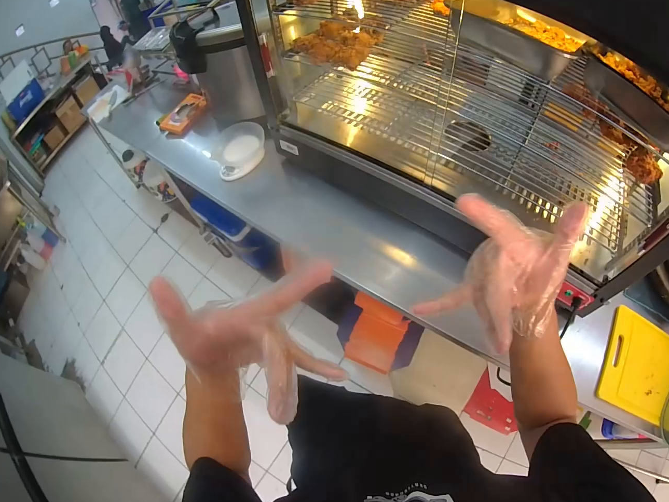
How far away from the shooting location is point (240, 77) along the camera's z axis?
83.9 cm

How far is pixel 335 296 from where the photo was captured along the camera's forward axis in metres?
1.158

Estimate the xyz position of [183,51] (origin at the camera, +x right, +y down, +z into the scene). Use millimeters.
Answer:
(-459, -571, 714)

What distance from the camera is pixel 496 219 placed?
227mm

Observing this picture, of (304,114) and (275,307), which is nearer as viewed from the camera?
(275,307)

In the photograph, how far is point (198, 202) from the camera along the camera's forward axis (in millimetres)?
1308

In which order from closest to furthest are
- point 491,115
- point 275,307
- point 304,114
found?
point 275,307
point 491,115
point 304,114

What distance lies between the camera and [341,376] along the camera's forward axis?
281 mm

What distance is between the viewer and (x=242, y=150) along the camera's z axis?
86.3 centimetres

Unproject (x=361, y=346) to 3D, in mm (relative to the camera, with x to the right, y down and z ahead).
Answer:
(89, 336, 1080)

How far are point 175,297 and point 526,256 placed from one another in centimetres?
30.7

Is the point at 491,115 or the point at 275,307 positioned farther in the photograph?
the point at 491,115

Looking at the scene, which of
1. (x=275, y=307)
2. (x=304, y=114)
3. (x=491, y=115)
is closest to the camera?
(x=275, y=307)

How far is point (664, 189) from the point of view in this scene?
12.39 inches

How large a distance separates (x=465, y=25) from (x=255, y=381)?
59.91 inches

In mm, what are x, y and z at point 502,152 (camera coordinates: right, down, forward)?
(393, -238, 653)

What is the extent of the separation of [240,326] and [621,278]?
0.645 meters

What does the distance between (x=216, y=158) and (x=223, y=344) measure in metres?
0.743

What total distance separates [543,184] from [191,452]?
821mm

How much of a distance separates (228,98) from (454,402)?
124.9 centimetres

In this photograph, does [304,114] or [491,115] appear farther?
[304,114]

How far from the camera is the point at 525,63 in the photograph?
33.2cm

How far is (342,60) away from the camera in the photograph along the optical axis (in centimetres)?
54.4
